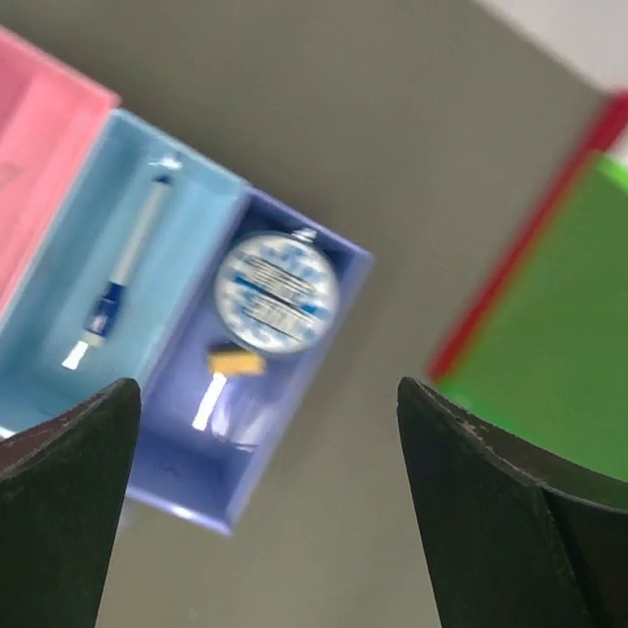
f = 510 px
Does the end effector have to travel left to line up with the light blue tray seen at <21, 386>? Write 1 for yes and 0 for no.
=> 1
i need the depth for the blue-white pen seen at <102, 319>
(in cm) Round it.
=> 31cm.
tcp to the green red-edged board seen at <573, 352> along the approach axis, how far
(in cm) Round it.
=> 13cm.
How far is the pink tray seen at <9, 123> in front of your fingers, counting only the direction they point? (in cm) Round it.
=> 20cm.
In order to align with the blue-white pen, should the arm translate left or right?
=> Left.
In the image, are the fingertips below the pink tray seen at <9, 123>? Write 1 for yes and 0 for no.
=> 1.
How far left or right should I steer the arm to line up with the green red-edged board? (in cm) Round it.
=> Right: 21cm.
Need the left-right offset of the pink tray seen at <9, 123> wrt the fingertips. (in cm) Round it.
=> Left: 16cm.
